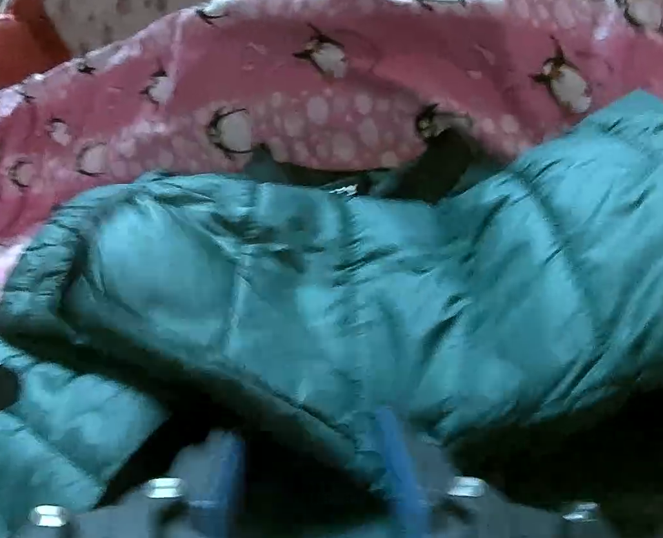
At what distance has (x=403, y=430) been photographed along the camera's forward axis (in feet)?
0.320

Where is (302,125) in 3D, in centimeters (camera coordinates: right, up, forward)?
(-2.3, 12.0, 31.8)

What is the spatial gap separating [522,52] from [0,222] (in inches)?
24.91

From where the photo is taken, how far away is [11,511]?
10.6 cm

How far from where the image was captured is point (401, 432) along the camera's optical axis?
9.7cm

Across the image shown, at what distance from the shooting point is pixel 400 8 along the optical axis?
242 mm

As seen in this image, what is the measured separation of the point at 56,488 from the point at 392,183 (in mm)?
271

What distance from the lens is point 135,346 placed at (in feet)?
0.506

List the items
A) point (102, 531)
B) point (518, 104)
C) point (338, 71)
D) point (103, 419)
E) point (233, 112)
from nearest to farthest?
point (102, 531) → point (103, 419) → point (518, 104) → point (338, 71) → point (233, 112)

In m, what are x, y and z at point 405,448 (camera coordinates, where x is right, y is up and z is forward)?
(0.019, -0.043, 0.089)

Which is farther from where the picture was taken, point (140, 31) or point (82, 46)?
point (82, 46)

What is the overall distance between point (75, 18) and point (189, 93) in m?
0.302

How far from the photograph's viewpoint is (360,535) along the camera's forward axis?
10.3cm

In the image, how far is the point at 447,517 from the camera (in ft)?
0.217

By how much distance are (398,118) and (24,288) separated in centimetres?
30.0

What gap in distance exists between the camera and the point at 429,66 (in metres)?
0.267

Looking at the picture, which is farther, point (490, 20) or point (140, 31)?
point (140, 31)
